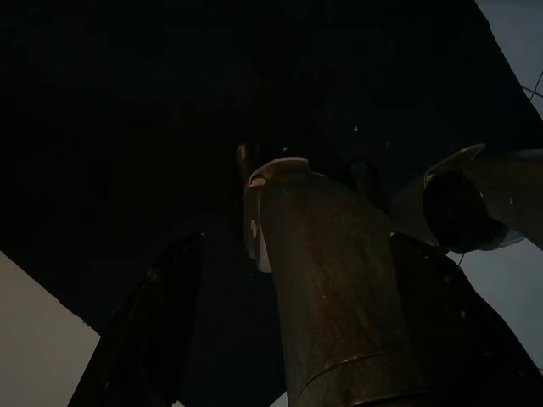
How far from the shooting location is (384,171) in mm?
670

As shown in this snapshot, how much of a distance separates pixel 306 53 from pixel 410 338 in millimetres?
594

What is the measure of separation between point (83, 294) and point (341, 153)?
1.737ft

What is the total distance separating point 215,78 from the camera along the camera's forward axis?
1.917 feet

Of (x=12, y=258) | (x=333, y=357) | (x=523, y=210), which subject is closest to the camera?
(x=333, y=357)

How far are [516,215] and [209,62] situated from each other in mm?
503

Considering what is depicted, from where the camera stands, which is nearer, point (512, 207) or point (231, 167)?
point (512, 207)

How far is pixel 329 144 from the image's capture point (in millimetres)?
640

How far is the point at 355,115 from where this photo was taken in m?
0.641

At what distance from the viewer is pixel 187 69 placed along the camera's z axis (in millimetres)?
573

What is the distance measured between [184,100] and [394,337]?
56.0cm

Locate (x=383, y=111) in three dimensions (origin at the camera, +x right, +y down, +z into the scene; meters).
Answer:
(0.214, -0.178, 0.650)

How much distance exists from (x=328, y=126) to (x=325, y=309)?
0.549 meters

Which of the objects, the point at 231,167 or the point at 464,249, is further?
the point at 231,167

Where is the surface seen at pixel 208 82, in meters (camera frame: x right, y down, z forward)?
(-0.109, -0.210, 0.583)

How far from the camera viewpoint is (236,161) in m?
0.600

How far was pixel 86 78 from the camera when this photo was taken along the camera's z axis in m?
0.547

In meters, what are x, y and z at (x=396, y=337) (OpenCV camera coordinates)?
(0.037, 0.040, 0.100)

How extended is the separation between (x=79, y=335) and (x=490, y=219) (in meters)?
0.636

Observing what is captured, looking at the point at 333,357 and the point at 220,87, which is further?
the point at 220,87

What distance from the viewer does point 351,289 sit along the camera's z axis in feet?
0.412

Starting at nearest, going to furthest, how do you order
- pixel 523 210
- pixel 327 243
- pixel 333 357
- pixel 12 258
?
pixel 333 357 → pixel 327 243 → pixel 523 210 → pixel 12 258

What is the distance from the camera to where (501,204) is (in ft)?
0.884
